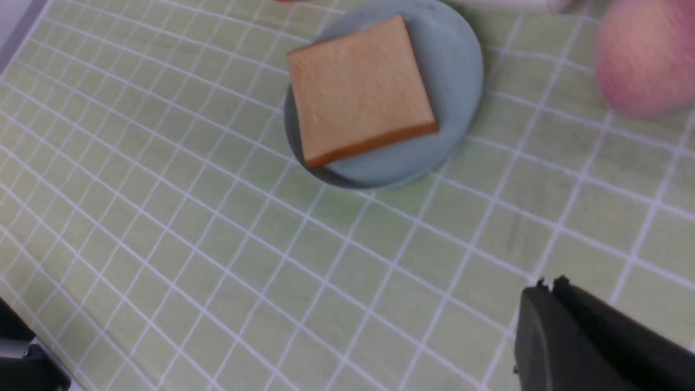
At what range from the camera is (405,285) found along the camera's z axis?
387 mm

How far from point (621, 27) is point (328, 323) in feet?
0.98

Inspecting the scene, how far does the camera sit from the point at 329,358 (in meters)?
0.40

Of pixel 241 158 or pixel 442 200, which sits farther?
pixel 241 158

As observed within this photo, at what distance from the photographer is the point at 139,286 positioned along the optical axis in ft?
1.70

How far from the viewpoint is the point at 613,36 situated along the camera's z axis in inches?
12.44

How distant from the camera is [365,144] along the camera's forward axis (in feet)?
1.35

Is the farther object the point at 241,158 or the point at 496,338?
the point at 241,158

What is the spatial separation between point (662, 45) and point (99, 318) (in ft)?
1.82

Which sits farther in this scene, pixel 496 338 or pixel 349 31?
pixel 349 31

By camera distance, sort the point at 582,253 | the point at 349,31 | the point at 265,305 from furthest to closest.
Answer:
1. the point at 349,31
2. the point at 265,305
3. the point at 582,253

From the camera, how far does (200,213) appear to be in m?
0.52

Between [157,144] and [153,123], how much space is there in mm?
33

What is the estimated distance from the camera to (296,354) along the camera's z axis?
0.41 metres

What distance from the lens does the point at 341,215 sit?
43.6 cm

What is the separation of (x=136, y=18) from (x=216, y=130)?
282 millimetres

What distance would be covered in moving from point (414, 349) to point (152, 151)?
0.40m

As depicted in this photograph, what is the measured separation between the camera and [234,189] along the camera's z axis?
0.50 metres

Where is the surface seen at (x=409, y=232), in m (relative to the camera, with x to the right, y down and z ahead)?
(0.042, 0.023, 0.401)

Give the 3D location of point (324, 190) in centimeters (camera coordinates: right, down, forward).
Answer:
(-3.1, -1.3, 45.4)

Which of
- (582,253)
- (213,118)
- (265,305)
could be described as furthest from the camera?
(213,118)

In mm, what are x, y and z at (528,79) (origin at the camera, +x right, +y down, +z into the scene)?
(138, -101, 400)

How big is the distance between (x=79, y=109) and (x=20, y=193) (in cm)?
13.9
